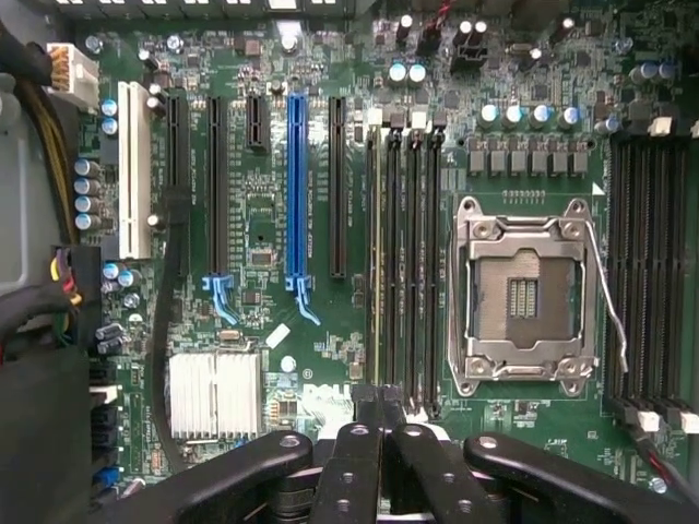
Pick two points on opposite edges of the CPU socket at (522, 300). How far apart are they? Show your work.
Physical span ≈ 8.3 cm
Opposite edges: (522, 217), (522, 380)
Apparent span = 380 − 217 = 163 px
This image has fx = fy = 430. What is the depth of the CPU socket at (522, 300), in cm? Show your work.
Distance from the camera = focal length × physical span ÷ apparent span = 430 × 8.3 ÷ 163 = 21.9 cm
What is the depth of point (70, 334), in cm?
20.0
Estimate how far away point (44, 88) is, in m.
0.196
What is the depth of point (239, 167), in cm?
22.2
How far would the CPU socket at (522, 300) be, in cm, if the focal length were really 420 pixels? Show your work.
Distance from the camera = focal length × physical span ÷ apparent span = 420 × 8.3 ÷ 163 = 21.4 cm
